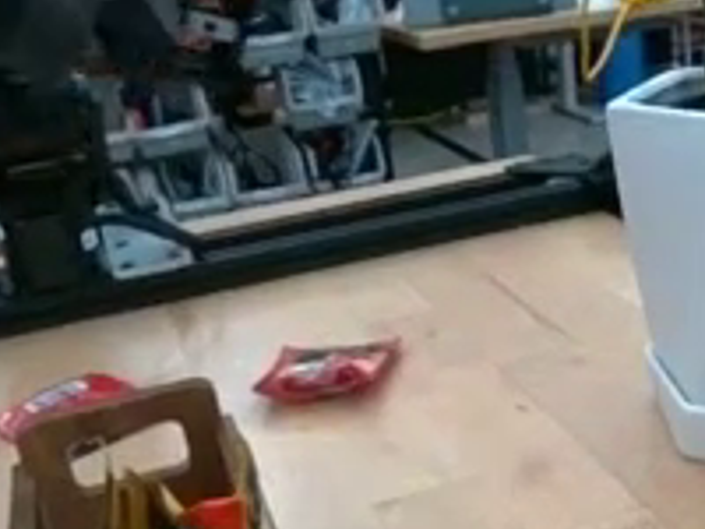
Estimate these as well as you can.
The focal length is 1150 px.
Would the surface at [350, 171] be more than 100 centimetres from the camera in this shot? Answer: yes
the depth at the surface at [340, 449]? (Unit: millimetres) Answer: The camera is 504 millimetres from the surface at [340, 449].
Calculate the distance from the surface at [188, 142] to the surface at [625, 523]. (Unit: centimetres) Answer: About 190.2 centimetres, straight-line.
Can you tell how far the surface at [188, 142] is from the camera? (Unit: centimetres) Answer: Close to 224.0 centimetres.
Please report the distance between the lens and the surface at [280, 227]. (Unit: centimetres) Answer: Estimated at 79.7 centimetres.
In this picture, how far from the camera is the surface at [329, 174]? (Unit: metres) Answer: The camera is 2.304 metres from the surface at [329, 174].
